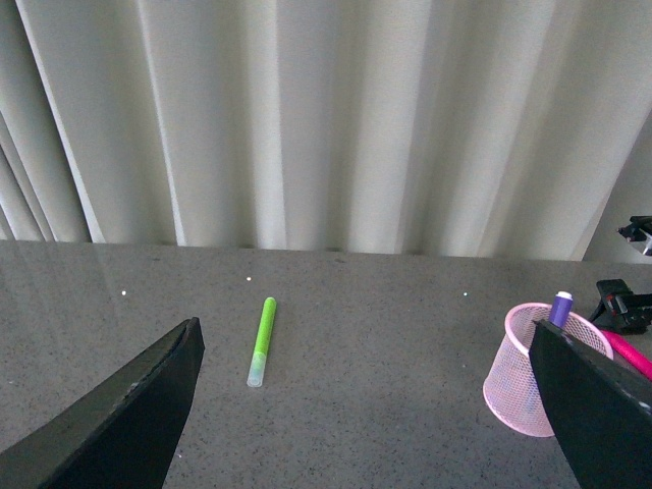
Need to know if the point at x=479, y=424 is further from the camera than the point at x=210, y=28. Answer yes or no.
no
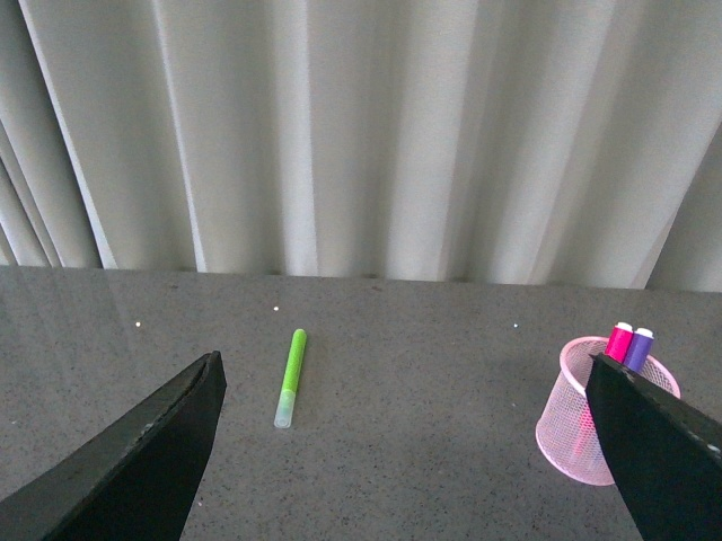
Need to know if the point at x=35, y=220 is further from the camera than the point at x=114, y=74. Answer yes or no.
yes
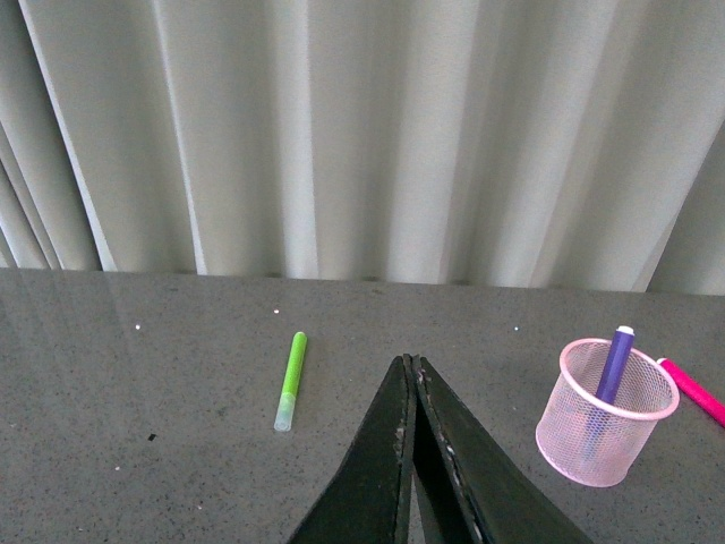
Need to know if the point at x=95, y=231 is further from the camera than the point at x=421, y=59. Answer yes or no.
yes
